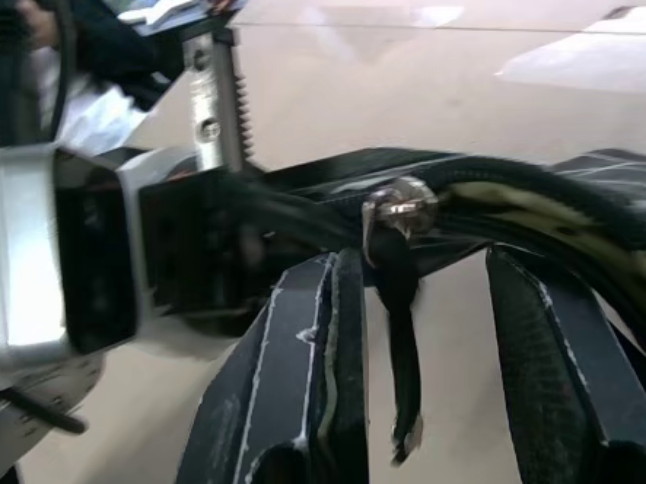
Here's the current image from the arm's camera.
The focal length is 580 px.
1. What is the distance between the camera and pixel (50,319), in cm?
Roughly 10.5 centimeters.
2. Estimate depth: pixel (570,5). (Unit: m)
Around 0.271 meters.
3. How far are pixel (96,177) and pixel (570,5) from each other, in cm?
About 24.9 centimeters apart.
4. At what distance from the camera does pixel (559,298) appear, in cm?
The depth is 7.0 centimeters.
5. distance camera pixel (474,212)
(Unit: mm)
I'd estimate 85 millimeters.
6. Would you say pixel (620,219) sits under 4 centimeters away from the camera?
no
